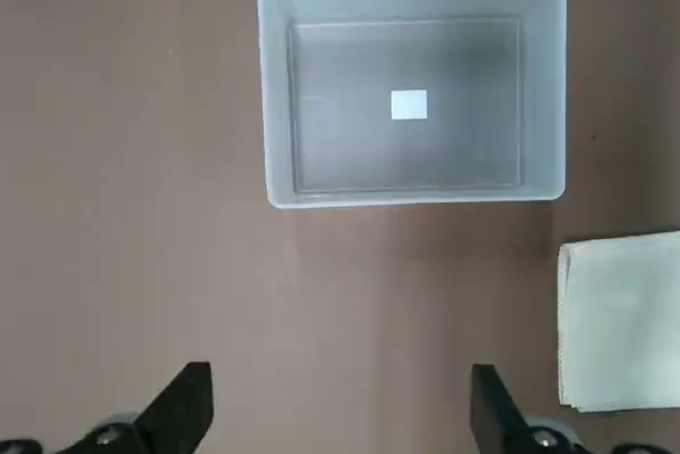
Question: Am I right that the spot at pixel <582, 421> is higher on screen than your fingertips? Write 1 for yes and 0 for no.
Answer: 0.

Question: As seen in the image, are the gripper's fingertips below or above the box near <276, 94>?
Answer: Below.

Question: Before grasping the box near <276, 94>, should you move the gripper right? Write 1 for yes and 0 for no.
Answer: 0

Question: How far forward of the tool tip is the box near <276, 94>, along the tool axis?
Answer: 37.4 centimetres.

